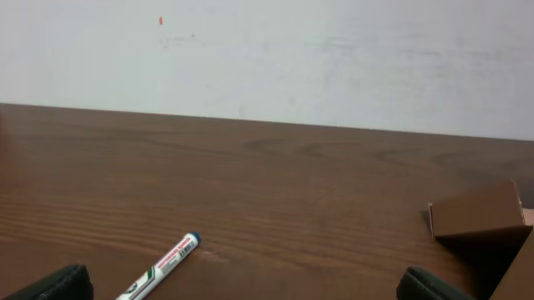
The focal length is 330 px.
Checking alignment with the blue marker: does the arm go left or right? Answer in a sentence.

The blue marker is positioned to the gripper's left.

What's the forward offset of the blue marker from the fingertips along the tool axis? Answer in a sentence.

In the pointing direction, the distance still to close between the jaws and the blue marker is 12.3 centimeters.

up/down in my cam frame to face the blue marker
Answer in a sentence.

Aiming the end effector at the blue marker requires, in the camera image, a move down.

